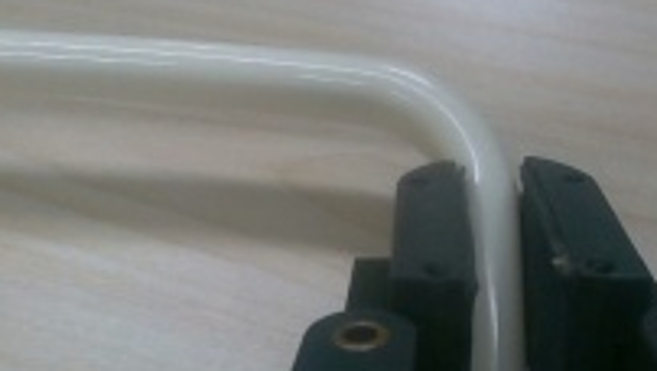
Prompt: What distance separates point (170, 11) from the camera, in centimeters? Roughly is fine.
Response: approximately 19 cm

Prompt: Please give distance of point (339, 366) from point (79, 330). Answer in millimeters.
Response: approximately 90 mm

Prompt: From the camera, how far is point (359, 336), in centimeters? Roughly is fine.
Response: approximately 7 cm

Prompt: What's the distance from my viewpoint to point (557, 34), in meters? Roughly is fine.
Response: approximately 0.17 m

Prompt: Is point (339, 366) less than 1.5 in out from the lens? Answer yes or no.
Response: no

